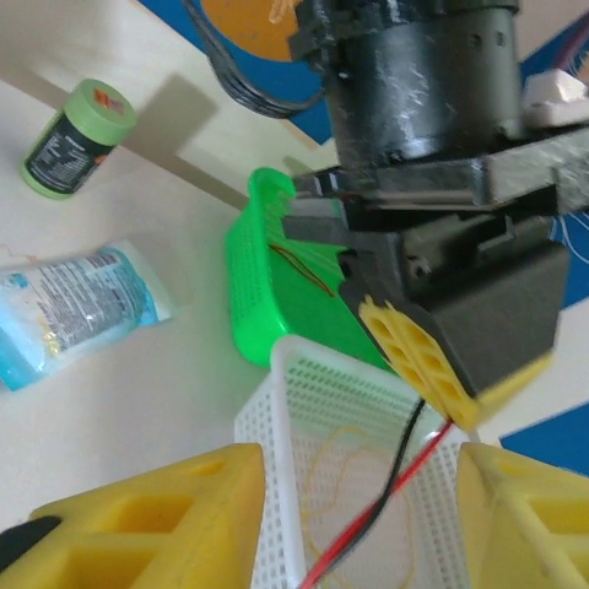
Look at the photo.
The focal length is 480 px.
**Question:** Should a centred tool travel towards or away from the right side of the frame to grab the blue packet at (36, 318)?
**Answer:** away from

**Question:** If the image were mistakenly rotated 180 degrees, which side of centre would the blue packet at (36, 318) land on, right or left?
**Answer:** right

